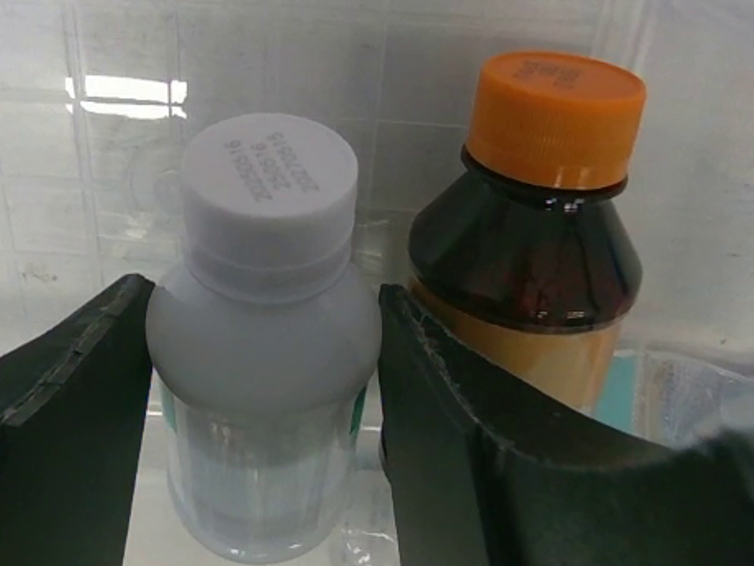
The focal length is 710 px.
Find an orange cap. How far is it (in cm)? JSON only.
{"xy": [561, 100], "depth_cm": 11.6}
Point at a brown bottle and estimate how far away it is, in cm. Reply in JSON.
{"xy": [522, 255], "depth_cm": 12.6}
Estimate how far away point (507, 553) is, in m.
0.061
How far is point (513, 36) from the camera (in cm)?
14.7
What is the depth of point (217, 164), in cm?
11.8
